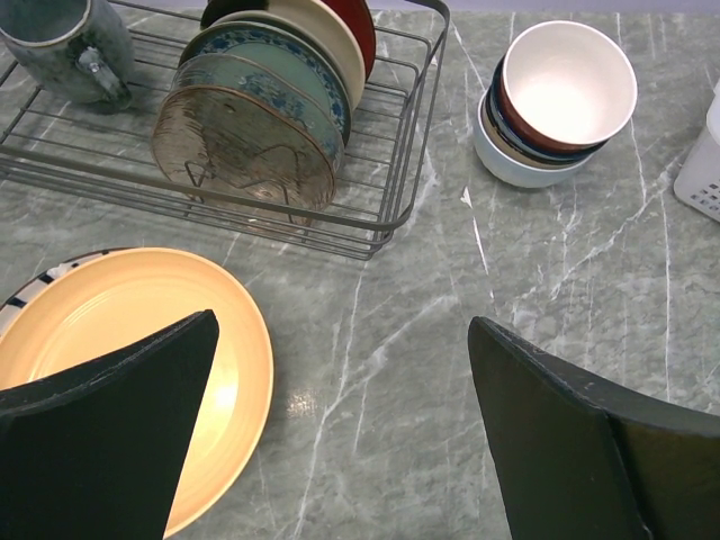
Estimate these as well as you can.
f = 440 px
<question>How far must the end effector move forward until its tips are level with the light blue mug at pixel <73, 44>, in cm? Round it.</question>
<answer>Approx. 29 centimeters</answer>
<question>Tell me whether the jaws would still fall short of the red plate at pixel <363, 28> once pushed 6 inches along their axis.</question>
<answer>Yes</answer>
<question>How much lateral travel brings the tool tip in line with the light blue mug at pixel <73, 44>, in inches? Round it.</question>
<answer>9 inches left</answer>
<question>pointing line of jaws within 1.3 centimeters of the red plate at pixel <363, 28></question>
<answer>No</answer>
